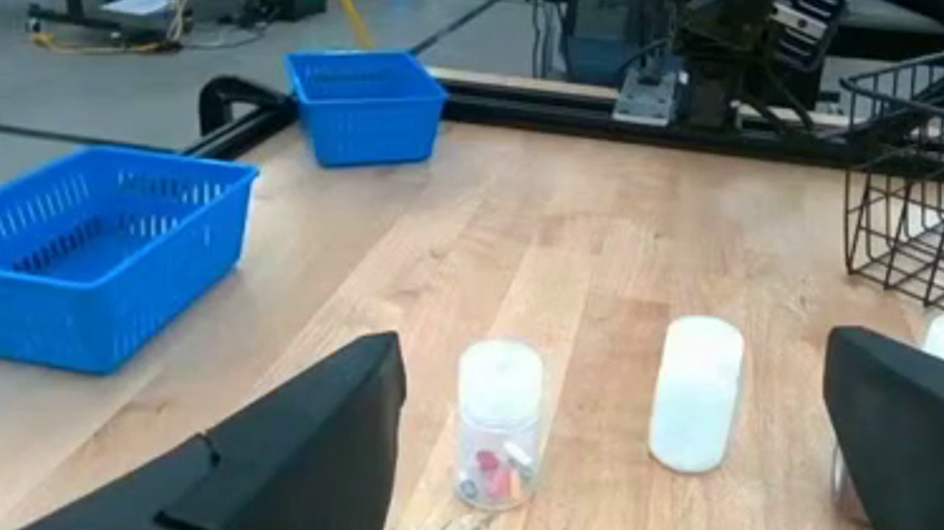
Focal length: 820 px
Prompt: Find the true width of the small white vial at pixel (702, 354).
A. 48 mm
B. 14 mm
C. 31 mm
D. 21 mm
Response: C

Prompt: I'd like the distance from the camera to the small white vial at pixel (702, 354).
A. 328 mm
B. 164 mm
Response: A

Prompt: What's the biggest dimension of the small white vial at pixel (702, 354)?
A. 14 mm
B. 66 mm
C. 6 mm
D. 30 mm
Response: B

